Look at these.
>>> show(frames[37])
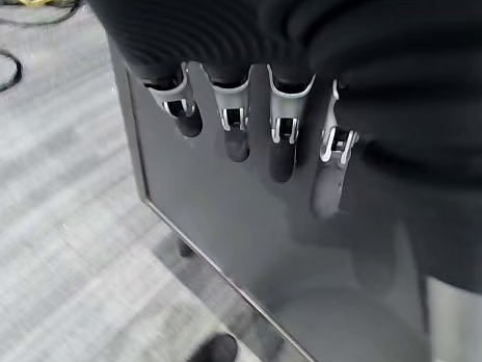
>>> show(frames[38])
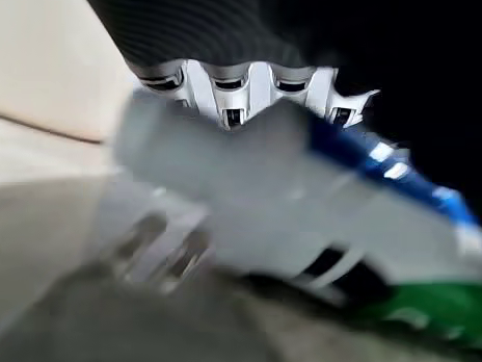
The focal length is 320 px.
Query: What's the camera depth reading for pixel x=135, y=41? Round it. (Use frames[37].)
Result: ~8 centimeters
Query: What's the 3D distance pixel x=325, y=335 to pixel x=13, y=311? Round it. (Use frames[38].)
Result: ~7 centimeters
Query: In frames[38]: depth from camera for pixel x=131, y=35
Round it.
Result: ~7 centimeters
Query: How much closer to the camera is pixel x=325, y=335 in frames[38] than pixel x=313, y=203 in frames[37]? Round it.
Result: 13 centimeters
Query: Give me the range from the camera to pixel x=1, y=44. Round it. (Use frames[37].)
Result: ~83 centimeters
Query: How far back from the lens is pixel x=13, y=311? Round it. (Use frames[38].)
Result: ~8 centimeters
